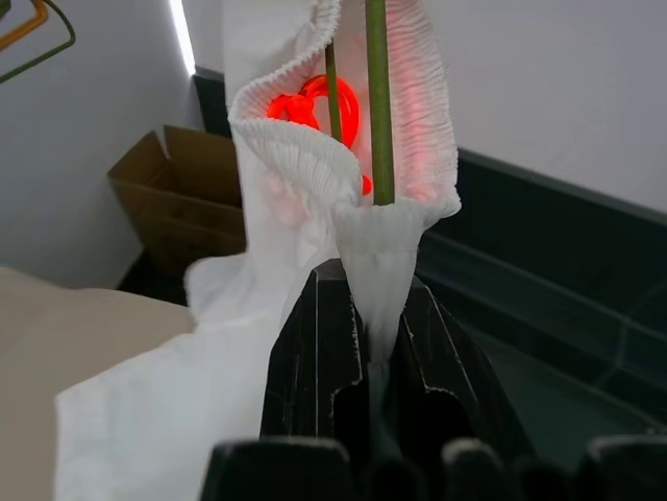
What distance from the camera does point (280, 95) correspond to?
0.124 metres

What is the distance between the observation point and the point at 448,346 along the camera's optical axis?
2.46 inches

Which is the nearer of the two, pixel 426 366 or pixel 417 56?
pixel 426 366

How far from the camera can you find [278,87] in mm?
122

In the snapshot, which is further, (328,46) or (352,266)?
(328,46)

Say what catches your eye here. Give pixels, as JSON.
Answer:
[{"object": "wire hanger", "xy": [378, 99]}]

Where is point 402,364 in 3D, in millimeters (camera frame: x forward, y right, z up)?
(63, 11, -18)

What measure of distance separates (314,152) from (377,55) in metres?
0.030

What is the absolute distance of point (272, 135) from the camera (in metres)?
0.107

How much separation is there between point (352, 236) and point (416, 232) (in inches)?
0.41

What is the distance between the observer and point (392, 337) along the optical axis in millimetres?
67

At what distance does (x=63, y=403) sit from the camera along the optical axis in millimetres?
340

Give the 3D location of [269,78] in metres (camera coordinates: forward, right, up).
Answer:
(0.119, -0.017, 0.049)

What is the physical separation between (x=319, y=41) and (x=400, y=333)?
0.308 ft

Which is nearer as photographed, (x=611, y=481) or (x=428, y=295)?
(x=611, y=481)

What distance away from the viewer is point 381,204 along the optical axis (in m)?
0.074

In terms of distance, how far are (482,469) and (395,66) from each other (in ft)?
0.321

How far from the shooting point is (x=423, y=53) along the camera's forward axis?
0.111 metres
